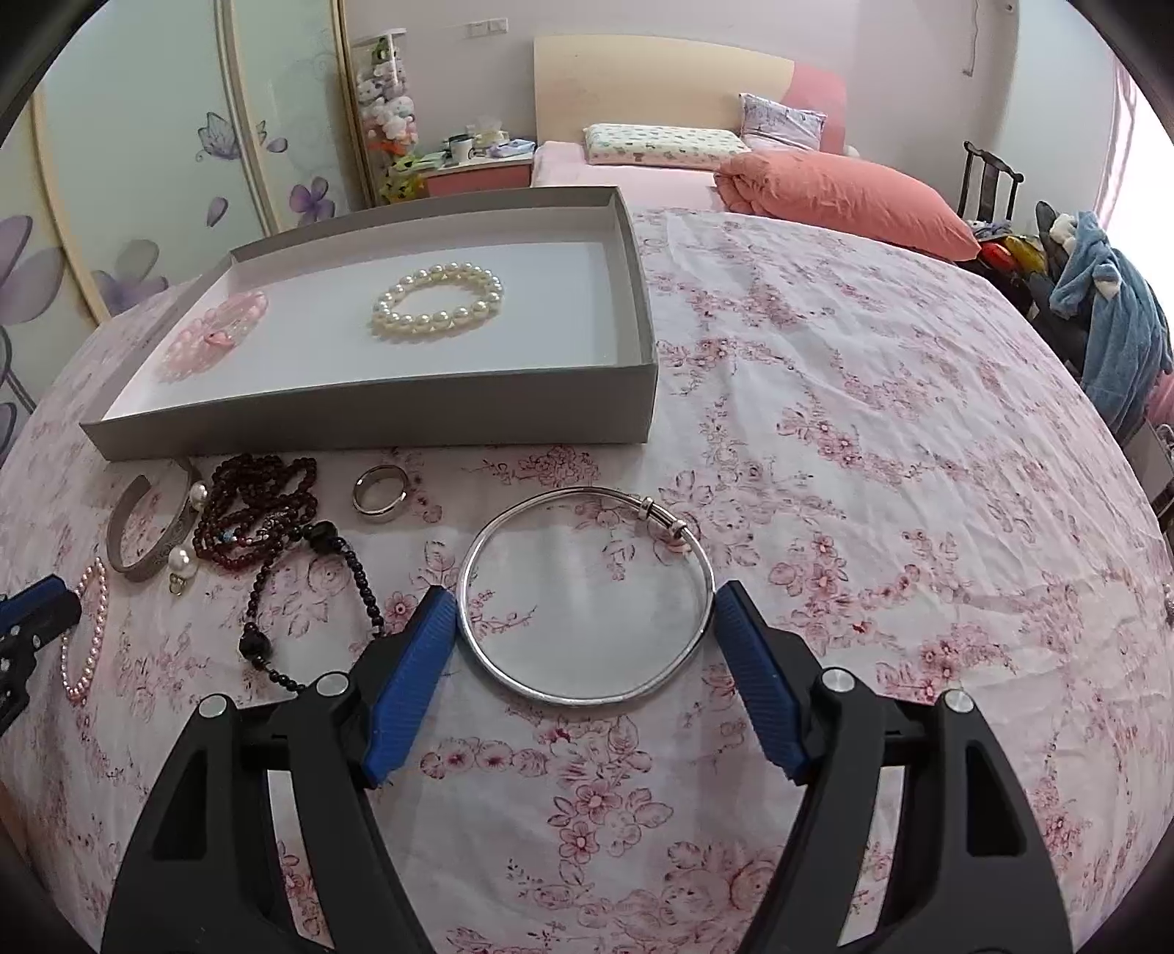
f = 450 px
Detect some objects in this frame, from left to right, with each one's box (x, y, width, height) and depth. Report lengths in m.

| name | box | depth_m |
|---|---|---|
| grey box lid | [81, 186, 576, 274] | 0.141 |
| black bead bracelet | [238, 521, 148, 172] | 0.128 |
| silver ring | [352, 465, 60, 57] | 0.149 |
| white pearl bracelet | [372, 262, 131, 73] | 0.201 |
| pink pillow | [715, 150, 265, 111] | 0.802 |

